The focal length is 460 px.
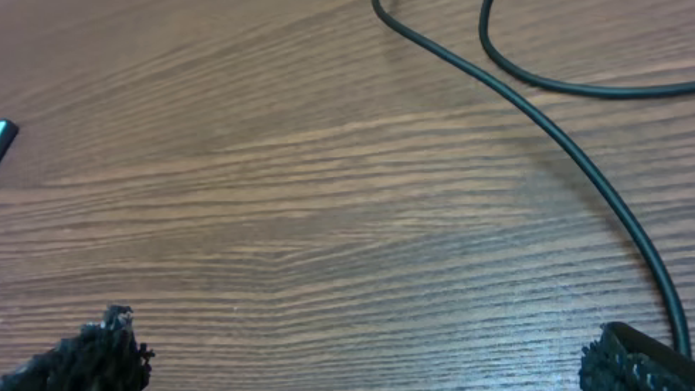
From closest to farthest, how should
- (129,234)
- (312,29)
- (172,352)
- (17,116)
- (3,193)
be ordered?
(172,352), (129,234), (312,29), (3,193), (17,116)

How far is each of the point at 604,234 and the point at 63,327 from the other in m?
0.25

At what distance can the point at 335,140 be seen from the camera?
0.782 feet

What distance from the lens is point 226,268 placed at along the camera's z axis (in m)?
0.22

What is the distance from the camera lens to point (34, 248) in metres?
0.28

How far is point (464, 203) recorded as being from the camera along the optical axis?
0.623 feet

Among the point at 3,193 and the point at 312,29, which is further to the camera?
the point at 3,193

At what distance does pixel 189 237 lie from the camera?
238 millimetres

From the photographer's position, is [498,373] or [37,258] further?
[37,258]

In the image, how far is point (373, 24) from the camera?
0.28 meters

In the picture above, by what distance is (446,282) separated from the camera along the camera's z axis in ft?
0.57

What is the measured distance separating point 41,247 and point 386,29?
24.2cm

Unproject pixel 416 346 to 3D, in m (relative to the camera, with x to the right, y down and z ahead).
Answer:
(0.025, 0.054, 0.166)

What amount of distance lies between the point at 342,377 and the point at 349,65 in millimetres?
174

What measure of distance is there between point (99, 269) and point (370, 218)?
0.15 meters

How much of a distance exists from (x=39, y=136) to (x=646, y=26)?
407 millimetres

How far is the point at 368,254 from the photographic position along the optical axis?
194 millimetres

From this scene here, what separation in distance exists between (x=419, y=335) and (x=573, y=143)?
0.09 metres

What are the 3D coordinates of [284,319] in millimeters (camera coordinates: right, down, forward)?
(-25, 50, 192)

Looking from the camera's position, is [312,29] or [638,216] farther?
[312,29]

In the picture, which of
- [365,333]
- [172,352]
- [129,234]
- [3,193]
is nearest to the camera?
[365,333]

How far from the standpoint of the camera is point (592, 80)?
0.20 metres

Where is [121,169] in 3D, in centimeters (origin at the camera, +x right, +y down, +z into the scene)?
(-14.1, -1.7, 29.5)
